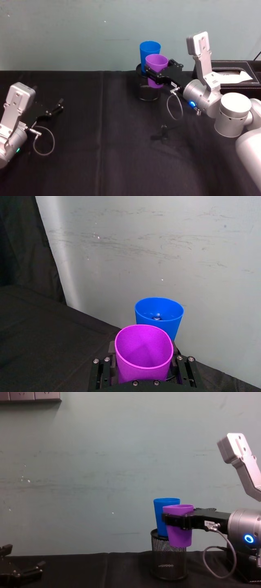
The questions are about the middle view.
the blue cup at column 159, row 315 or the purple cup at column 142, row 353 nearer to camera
The purple cup

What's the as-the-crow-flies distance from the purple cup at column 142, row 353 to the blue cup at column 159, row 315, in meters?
0.090 m

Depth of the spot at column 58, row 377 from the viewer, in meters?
0.318 m

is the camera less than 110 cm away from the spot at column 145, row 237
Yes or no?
Yes

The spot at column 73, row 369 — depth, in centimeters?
33.2 cm

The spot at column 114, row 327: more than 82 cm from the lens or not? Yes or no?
No

